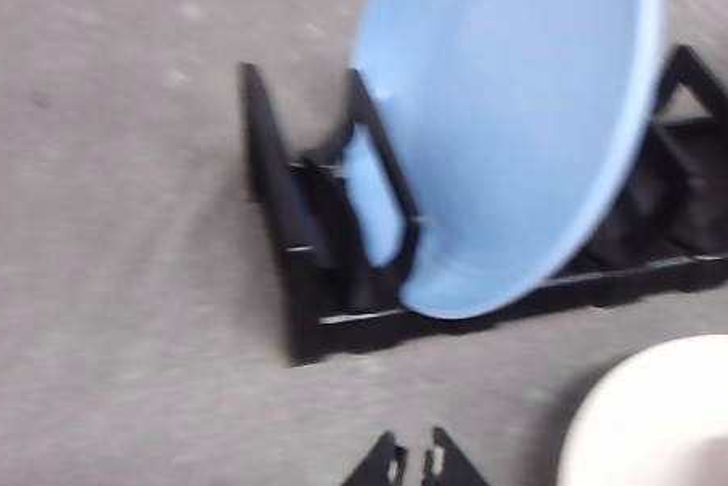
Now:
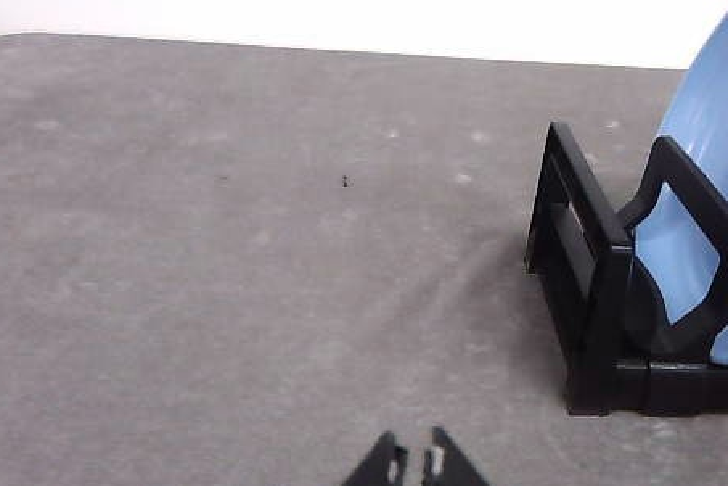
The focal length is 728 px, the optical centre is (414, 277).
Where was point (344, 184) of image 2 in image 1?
[40, 104]
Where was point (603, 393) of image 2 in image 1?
[315, 347]
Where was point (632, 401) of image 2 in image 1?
[342, 345]
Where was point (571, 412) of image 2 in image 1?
[291, 364]
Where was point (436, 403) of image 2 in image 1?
[164, 383]
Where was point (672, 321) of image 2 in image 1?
[372, 263]
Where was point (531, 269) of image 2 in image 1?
[253, 199]
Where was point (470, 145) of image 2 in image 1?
[182, 26]
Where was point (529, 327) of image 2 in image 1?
[252, 273]
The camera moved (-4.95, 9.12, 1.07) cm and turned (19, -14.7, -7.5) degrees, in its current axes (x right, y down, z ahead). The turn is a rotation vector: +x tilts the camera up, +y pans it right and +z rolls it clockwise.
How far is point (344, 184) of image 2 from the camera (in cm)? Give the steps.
Same point in image 1: (40, 104)
Lens distortion: small
Corrected for the turn = (40, 104) rotated by (-19, 14.7, 7.5) degrees = (268, 323)
Parallax in y = 323 − 184 = 139 px
Pixels from centre = 323 − 277 = 46 px
Depth = (focal length × move down − pixels from centre × move ahead) / parallax = (728 × 9.12 − 46 × 1.07) / 139 = (6639.36 − 49.22) / 139 = 6590.14 / 139 = 47.4 cm
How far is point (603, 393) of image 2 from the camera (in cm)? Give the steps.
Same point in image 1: (315, 347)
Lens distortion: small
Corrected for the turn = (315, 347) rotated by (-19, 14.7, 7.5) degrees = (478, 606)
Parallax in y = 606 − 393 = 213 px
Pixels from centre = 606 − 277 = 329 px
Depth = (focal length × move down − pixels from centre × move ahead) / parallax = (728 × 9.12 − 329 × 1.07) / 213 = (6639.36 − 352.03) / 213 = 6287.33 / 213 = 29.5 cm
